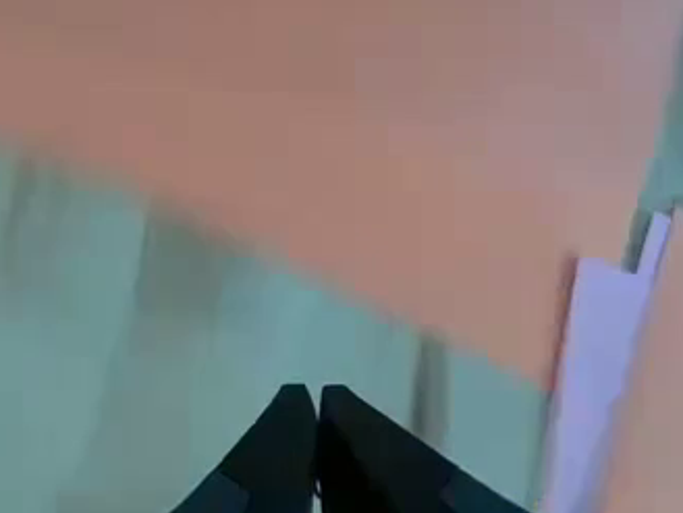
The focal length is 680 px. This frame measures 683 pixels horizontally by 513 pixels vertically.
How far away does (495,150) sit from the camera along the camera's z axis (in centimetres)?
24.6

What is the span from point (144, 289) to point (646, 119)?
0.191m

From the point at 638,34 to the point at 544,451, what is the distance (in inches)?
6.85

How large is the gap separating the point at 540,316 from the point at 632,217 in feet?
0.174

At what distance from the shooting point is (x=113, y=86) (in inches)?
9.23

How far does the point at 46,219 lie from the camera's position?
207mm

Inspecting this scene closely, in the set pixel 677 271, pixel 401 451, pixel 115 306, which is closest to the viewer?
pixel 401 451

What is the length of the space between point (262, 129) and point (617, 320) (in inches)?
5.19

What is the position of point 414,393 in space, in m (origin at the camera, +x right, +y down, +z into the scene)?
(0.021, 0.041, 0.201)

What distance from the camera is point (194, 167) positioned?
0.737ft

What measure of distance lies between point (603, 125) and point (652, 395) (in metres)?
0.100

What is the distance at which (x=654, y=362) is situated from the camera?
218mm

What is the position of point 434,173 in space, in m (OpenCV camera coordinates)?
(0.031, -0.028, 0.238)

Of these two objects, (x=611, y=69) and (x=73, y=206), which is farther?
(x=611, y=69)

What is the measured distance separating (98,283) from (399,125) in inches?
4.65

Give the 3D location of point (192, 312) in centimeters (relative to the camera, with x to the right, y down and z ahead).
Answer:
(-4.6, 1.7, 20.1)

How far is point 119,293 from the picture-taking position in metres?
0.200

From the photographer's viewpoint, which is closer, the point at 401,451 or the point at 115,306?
the point at 401,451

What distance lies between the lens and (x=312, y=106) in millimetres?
243

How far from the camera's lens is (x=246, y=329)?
20.2cm

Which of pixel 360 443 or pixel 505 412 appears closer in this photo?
pixel 360 443

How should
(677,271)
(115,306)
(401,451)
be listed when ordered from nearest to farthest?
(401,451)
(115,306)
(677,271)

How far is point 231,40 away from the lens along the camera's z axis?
0.251 m
